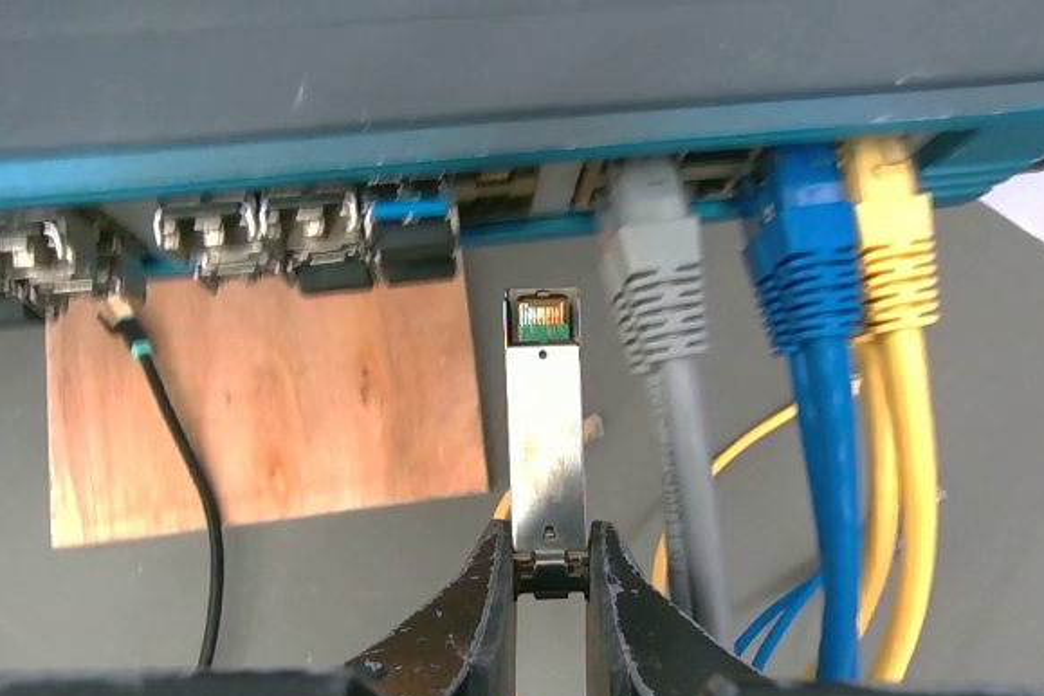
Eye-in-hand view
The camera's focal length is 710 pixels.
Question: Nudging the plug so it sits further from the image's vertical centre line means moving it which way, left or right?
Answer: left

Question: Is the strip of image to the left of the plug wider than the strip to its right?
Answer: no

